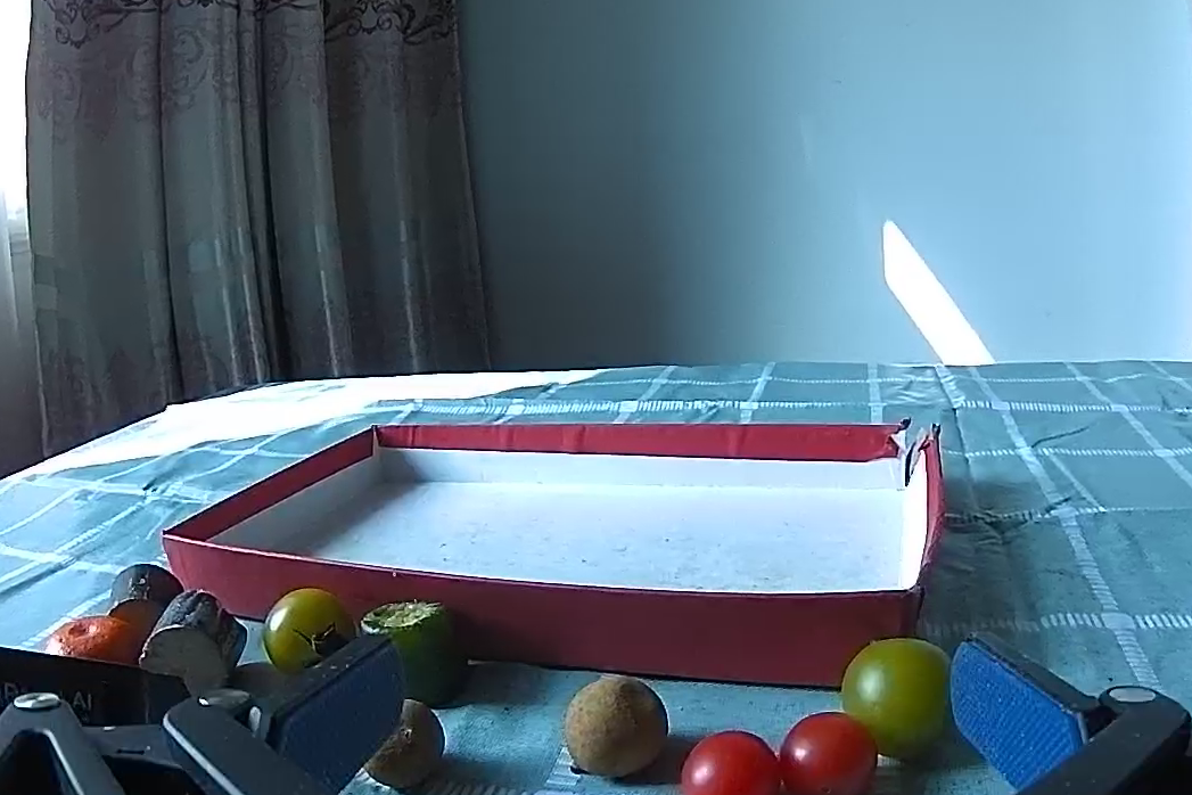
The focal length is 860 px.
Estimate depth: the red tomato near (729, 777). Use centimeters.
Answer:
That's 19.8 cm.
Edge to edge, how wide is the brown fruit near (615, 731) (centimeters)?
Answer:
Around 2.9 cm across.
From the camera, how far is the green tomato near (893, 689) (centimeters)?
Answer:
Estimated at 21.8 cm.
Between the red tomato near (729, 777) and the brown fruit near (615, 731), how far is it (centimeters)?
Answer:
~3.8 cm
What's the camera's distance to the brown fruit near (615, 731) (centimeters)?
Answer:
That's 22.2 cm.
